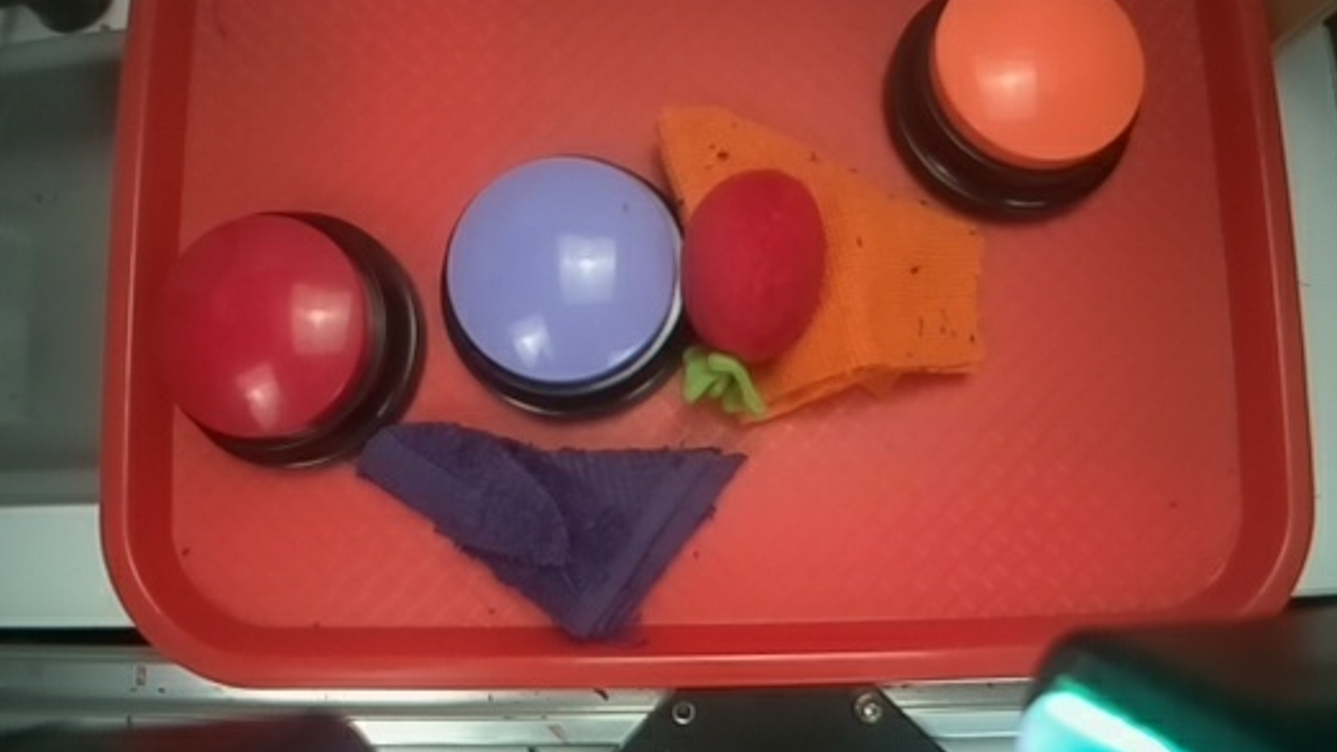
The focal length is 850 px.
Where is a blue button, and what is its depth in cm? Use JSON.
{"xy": [563, 280], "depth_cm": 25.7}
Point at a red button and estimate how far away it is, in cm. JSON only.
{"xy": [277, 331], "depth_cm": 25.5}
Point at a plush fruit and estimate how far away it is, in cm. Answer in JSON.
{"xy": [755, 267], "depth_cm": 23.7}
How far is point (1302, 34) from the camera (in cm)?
29.0
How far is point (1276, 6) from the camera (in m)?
0.292
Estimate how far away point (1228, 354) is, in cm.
29.8
